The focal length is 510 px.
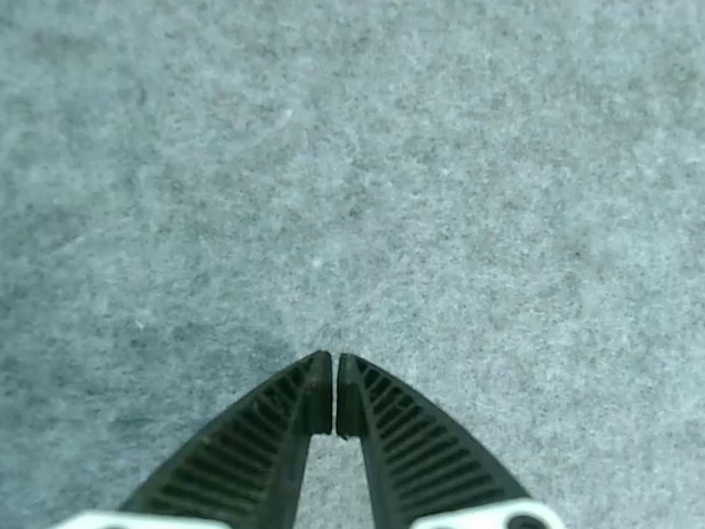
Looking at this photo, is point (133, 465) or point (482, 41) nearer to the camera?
point (133, 465)

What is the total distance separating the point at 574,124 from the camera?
0.187 metres

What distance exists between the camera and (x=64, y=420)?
137mm

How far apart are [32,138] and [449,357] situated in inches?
5.46

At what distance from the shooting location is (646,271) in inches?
7.13

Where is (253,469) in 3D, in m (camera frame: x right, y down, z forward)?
(-0.017, 0.036, 0.090)

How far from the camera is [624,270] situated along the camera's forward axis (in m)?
0.179

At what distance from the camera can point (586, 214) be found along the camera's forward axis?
181mm

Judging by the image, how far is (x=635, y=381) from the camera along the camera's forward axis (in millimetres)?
172

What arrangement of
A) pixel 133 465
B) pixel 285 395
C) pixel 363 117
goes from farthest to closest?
pixel 363 117, pixel 133 465, pixel 285 395

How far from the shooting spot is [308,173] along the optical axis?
164 mm

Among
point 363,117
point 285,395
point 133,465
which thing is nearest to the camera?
point 285,395

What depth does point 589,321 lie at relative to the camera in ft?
0.567

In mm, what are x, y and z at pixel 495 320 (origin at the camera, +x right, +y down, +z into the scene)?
(47, 18, 166)

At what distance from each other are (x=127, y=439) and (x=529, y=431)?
0.385ft

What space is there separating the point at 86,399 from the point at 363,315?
78 millimetres

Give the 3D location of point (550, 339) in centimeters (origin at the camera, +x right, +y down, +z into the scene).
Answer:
(6.6, 2.5, 16.9)

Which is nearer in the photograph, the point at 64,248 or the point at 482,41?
the point at 64,248

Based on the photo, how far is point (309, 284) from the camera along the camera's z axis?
15.6 cm

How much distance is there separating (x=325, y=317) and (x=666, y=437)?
0.403 feet

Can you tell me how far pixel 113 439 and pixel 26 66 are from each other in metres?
0.110

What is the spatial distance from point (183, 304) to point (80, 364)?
30mm

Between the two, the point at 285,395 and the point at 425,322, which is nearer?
the point at 285,395
